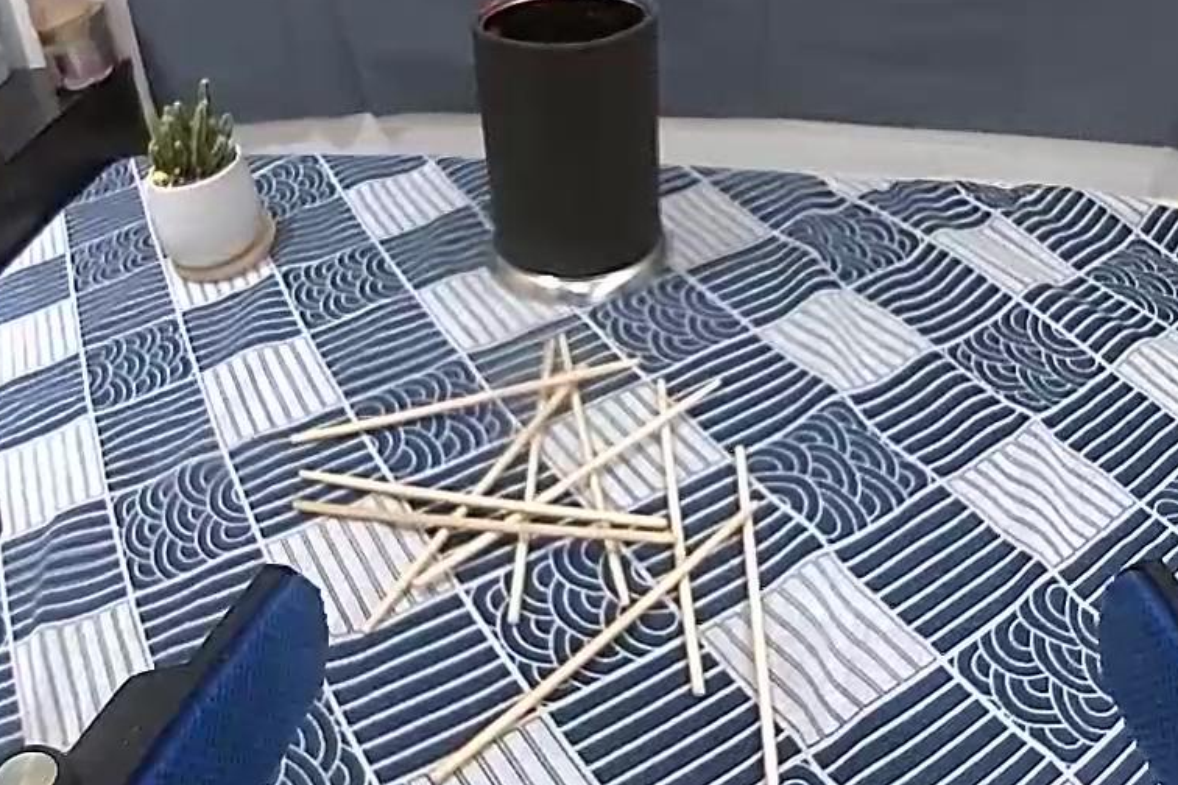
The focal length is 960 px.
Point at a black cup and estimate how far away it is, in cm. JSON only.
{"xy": [567, 66], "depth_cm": 49.8}
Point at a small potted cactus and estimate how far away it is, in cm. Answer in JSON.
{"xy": [204, 206], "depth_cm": 57.1}
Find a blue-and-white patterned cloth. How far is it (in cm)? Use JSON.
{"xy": [984, 396], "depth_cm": 50.5}
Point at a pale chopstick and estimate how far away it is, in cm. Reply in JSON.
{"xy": [733, 522], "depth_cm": 42.9}
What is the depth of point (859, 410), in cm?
49.9
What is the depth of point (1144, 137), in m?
0.725
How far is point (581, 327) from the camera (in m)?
0.560
